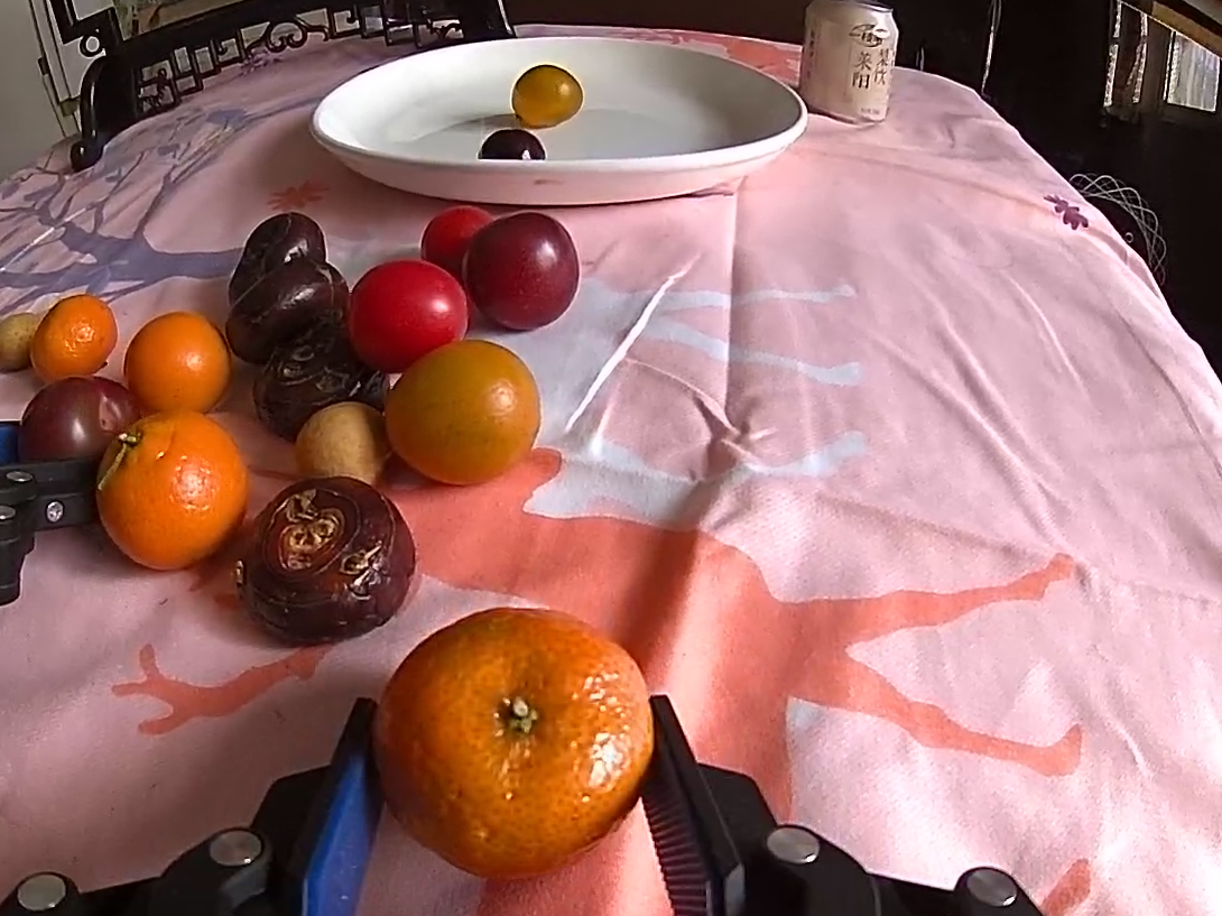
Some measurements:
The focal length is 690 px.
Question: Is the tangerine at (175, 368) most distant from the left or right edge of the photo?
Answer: right

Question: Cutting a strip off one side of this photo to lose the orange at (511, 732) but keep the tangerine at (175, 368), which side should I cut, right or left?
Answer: right

